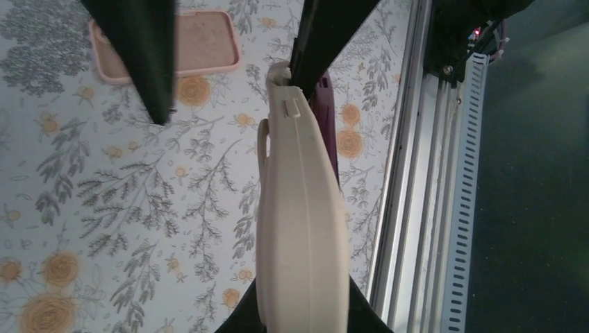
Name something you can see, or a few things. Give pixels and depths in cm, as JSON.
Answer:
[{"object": "metal rail", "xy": [410, 173], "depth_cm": 41.5}]

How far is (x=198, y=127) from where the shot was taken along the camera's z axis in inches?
13.35

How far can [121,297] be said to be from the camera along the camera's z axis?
28.9 centimetres

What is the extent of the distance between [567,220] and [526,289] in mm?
150

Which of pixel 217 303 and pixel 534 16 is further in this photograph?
pixel 534 16

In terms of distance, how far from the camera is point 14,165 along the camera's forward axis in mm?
280

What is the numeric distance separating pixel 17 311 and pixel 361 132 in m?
0.40

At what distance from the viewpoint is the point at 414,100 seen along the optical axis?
17.32 inches

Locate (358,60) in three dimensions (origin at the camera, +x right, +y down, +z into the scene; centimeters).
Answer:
(8.9, -14.8, 42.3)

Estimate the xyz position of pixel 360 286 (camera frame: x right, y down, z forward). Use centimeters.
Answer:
(8.0, 14.8, 36.7)

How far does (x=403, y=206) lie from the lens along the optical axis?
40.3 centimetres

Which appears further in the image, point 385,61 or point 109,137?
point 385,61

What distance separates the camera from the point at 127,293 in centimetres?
29.0

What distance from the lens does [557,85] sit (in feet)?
1.78

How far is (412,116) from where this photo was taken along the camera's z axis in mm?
433

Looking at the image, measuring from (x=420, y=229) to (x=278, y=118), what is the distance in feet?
1.24

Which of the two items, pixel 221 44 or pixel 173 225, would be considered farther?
pixel 221 44

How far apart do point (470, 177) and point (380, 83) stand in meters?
0.19
